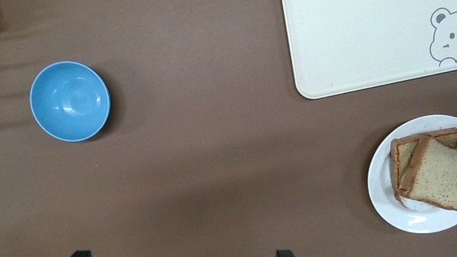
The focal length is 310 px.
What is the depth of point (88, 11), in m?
0.542
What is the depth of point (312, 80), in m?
0.557
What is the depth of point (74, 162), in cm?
58.8
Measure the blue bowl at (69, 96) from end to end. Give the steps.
Real size ≈ 13.3 cm
Edge pixels: (40, 72), (99, 130)
Size in the image = √((99 - 40)² + (130 - 72)²) = 83 px
